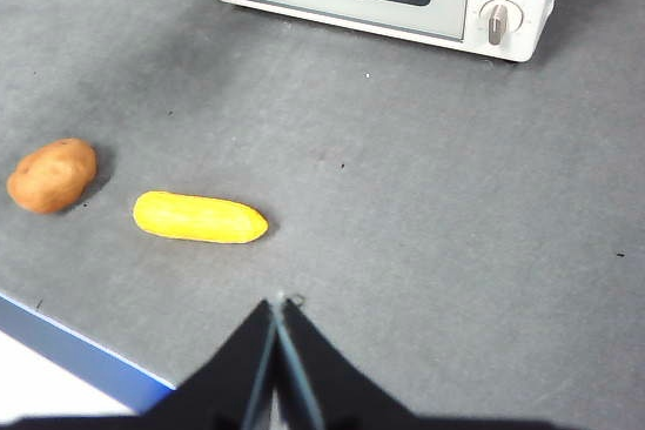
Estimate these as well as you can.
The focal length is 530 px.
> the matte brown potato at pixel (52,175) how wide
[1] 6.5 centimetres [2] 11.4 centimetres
1
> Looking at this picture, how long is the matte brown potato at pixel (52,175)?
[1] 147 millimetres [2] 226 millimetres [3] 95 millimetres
3
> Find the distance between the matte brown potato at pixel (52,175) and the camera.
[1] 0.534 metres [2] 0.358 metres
1
